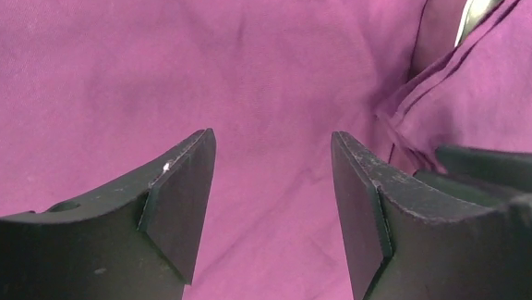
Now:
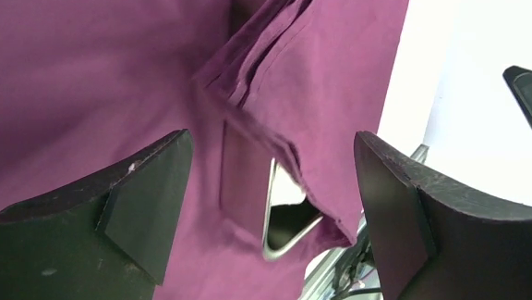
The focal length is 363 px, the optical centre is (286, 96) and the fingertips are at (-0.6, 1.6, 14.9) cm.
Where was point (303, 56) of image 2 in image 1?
[448, 106]
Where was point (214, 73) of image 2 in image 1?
[387, 108]
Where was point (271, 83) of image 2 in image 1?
[421, 119]
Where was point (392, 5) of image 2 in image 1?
out of view
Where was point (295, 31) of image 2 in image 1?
[442, 88]
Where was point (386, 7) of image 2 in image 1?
out of view
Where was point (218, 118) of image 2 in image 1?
[390, 142]
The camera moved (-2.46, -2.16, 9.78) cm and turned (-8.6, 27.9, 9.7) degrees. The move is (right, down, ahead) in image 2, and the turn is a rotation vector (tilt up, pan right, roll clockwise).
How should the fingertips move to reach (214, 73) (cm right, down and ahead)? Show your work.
Match in image 1: (387, 108)
Lens distortion: small
Without the rotation = (387, 108) rotated by (8.6, -27.9, -9.7) degrees = (203, 51)
Disparity in y = 51 - 73 = -22 px
Pixels from centre = 51 - 96 = -45 px
Depth = (focal length × move down - pixels from centre × move ahead) / disparity = (363 × (-2.16) - (-45) × 9.78) / (-22) = (-784.08 - (-440.1)) / (-22) = -343.98 / (-22) = 15.6 cm
Right of the camera = (x - centre x) × depth / focal length = (214 - 286) × 15.6 / 363 = -3.1 cm
Down from the camera = (y - centre y) × depth / focal length = (73 - 96) × 15.6 / 363 = -1.0 cm
Offset = (right, down, depth) - fingertips = (-3.1, -1.0, 15.6) - (-0.6, 1.6, 14.9) = (-2.5, -2.6, 0.7) cm
Would the fingertips close on that exact spot? no
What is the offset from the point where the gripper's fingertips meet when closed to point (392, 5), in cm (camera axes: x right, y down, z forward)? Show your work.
Match in image 1: out of view, so can't triangulate
Depth by eye ≈ 26.4 cm
Right of the camera = (x - centre x) × depth / focal length = (392 - 286) × 26.4 / 363 = 7.7 cm
Down from the camera = (y - centre y) × depth / focal length = (5 - 96) × 26.4 / 363 = -6.6 cm
Offset = (right, down, depth) - fingertips = (7.7, -6.6, 26.4) - (-0.6, 1.6, 14.9) = (8.3, -8.2, 11.5) cm
Would the fingertips close on that exact spot? no
